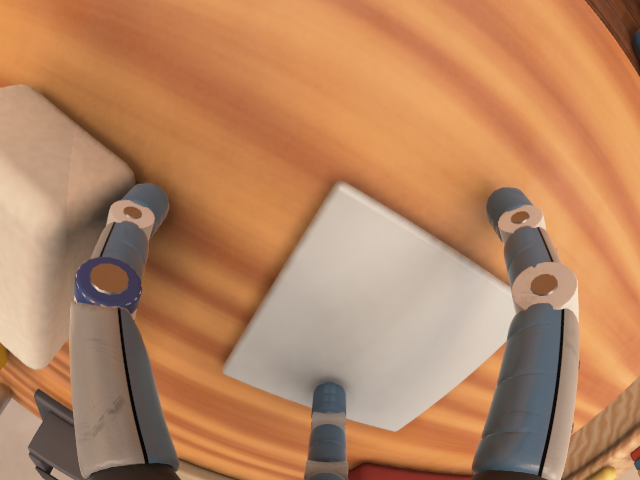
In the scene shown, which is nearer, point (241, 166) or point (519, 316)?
point (519, 316)

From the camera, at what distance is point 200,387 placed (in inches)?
7.50

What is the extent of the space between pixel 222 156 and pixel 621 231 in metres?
0.217

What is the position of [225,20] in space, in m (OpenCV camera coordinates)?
(-0.035, -0.082, 0.098)

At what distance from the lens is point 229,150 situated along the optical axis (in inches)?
4.79

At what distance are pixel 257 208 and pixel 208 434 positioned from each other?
20.6 centimetres

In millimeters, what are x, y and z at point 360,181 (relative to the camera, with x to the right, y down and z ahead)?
(16, -23, 126)

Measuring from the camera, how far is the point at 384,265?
13.4 cm

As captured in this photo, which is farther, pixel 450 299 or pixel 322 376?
pixel 322 376

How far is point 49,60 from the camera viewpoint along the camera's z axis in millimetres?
99

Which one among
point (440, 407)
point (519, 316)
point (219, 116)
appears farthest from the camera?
point (440, 407)

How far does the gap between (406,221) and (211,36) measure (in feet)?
0.349

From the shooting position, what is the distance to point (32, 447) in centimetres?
17.9

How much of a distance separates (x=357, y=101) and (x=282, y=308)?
95mm

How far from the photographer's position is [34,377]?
0.719 ft

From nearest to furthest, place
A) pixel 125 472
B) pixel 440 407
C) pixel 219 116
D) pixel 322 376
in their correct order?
1. pixel 125 472
2. pixel 219 116
3. pixel 322 376
4. pixel 440 407

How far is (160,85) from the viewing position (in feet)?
0.358

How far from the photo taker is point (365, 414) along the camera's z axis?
0.185 meters

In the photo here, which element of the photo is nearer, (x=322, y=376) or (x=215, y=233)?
(x=215, y=233)

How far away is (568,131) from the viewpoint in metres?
0.110

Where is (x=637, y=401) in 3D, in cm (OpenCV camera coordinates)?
(88.5, 45.0, 50.3)

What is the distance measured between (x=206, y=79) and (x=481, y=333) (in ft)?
0.577

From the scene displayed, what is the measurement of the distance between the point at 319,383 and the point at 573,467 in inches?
40.85
